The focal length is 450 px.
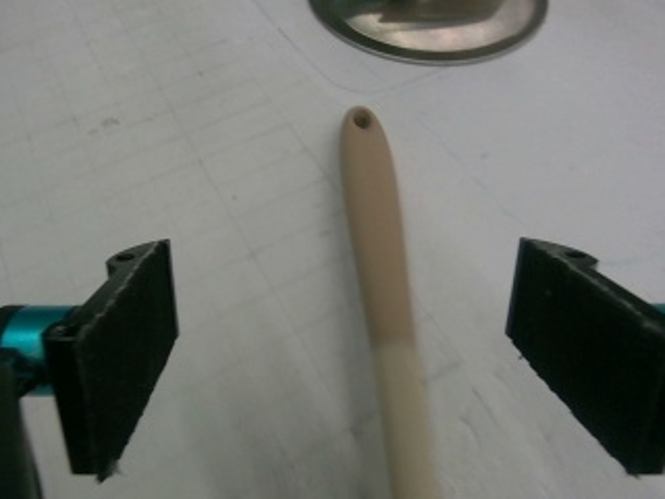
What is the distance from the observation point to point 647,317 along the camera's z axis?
70 mm

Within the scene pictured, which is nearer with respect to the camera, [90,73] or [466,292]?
[466,292]

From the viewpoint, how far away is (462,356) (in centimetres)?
16.8

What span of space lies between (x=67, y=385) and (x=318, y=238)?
0.137 metres

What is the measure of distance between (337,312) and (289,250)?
3.3 centimetres

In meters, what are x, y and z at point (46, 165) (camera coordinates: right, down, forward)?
(-0.136, -0.040, 0.204)

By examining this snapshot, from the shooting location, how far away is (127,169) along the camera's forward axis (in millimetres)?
205

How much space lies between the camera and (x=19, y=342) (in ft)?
0.216

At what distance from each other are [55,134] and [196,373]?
0.147 meters

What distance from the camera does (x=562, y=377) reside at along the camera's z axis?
0.087 metres

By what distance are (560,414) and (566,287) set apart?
9.5 centimetres

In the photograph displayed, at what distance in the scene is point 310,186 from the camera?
0.670 ft

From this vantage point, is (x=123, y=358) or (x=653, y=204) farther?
(x=653, y=204)

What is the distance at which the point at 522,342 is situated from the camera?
3.93 inches

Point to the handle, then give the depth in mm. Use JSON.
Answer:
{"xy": [381, 271], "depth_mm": 179}

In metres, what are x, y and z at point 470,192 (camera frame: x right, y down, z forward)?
(0.061, -0.025, 0.206)

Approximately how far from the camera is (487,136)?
0.225 metres

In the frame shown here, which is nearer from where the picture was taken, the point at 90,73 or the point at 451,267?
the point at 451,267
